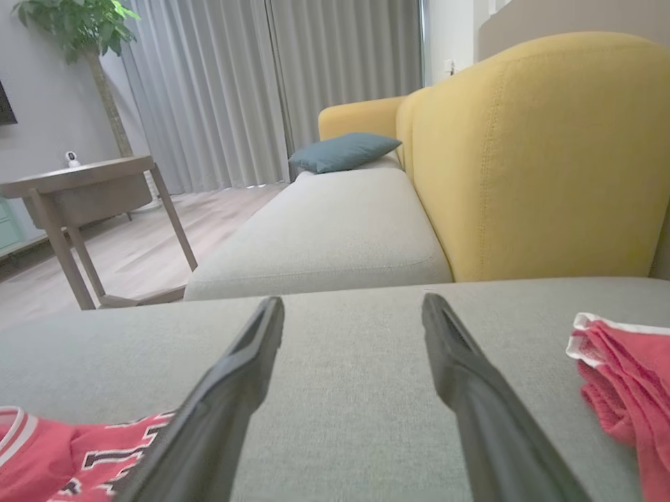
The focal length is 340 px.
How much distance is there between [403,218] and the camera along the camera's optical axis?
0.841m

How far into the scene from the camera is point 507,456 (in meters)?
0.058

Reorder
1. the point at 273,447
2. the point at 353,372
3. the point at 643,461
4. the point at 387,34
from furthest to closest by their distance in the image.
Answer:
1. the point at 387,34
2. the point at 353,372
3. the point at 273,447
4. the point at 643,461

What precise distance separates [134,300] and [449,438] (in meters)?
1.483

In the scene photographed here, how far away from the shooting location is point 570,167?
1.594 feet

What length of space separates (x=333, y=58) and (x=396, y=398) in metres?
3.771

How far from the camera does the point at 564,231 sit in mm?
517

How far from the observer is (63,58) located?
9.640 feet

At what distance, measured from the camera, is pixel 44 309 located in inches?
60.73

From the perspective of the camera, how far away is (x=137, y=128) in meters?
3.848

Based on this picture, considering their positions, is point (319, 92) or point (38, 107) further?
point (319, 92)

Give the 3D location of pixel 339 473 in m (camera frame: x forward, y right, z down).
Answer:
(0.222, 0.003, 0.153)

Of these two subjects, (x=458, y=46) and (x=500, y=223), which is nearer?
(x=500, y=223)

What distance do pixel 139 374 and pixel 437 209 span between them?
69.9 centimetres

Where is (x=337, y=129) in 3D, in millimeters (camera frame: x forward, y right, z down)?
(2835, 23, -972)

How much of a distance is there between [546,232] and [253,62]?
373.8 centimetres

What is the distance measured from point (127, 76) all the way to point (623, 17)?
4.392m

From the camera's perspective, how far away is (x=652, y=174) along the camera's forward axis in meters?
0.476

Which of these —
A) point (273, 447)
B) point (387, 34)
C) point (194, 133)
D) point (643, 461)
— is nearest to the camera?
point (643, 461)

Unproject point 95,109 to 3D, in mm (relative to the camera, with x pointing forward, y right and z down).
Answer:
(3232, -2166, -1286)

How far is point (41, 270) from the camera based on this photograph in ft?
6.912

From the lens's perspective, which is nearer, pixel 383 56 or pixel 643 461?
pixel 643 461

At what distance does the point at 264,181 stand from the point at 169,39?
1.630 metres
